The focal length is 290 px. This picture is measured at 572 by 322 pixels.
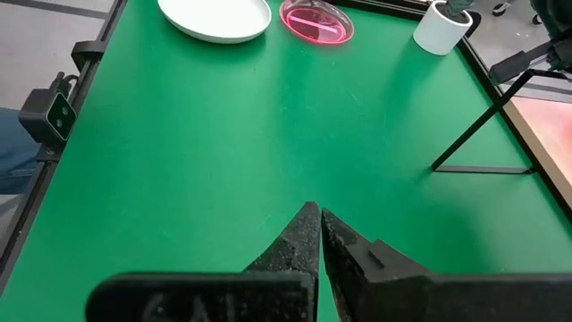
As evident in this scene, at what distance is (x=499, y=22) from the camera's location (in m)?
2.96

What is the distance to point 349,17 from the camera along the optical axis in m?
0.63

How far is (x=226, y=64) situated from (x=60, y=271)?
1.112 feet

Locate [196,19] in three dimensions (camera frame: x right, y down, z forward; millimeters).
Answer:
(-157, -243, 495)

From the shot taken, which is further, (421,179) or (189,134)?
(421,179)

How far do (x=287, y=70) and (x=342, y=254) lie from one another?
447mm

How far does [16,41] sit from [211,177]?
5.554 ft

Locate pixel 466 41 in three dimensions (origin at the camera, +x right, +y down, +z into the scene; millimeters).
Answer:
(408, -273, 658)

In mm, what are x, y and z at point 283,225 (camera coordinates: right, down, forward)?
(-5, 74, 335)

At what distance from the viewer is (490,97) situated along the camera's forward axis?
588 mm

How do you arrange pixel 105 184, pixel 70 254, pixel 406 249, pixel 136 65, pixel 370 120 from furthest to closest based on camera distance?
pixel 370 120 → pixel 136 65 → pixel 406 249 → pixel 105 184 → pixel 70 254

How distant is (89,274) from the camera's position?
0.26m

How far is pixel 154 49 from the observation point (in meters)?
0.44

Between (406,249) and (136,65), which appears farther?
(136,65)

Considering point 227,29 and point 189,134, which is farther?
point 227,29

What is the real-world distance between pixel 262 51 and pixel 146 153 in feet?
0.88

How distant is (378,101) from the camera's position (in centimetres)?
49.8

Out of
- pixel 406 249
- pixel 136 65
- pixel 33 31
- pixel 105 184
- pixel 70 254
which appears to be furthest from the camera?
pixel 33 31

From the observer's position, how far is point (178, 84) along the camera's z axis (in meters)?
0.41

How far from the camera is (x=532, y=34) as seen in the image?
2.98 metres

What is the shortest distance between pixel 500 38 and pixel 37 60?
3.59 metres

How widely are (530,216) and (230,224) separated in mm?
447

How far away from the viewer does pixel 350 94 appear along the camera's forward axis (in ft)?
1.61
